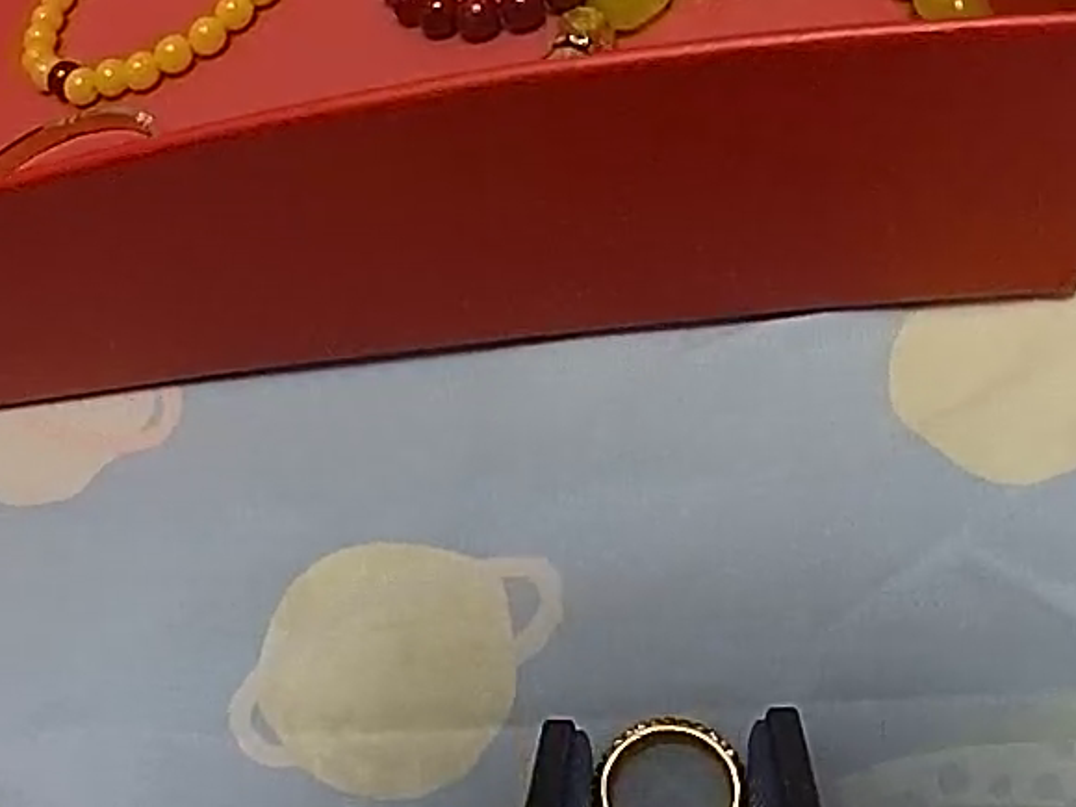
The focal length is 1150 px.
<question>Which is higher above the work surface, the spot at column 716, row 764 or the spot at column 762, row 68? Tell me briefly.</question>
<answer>The spot at column 762, row 68 is higher.</answer>
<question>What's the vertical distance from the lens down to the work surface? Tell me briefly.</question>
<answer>It's 12.8 centimeters up.</answer>
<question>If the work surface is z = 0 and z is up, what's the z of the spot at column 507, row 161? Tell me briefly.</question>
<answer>It's 3.8 centimeters up.</answer>
